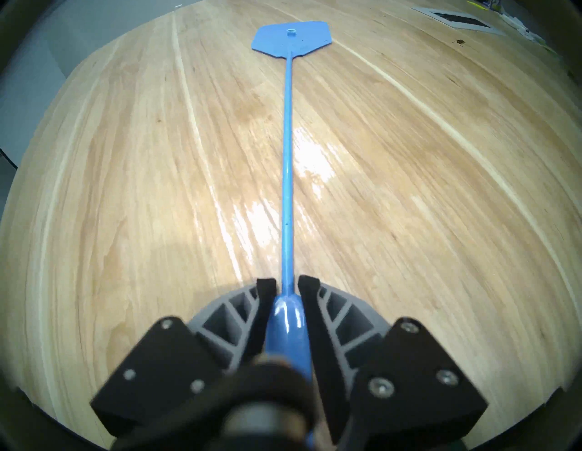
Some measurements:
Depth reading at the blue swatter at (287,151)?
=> The depth is 164 millimeters.
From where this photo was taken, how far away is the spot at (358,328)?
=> About 88 millimeters.
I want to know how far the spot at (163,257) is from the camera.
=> I'd estimate 134 millimeters.
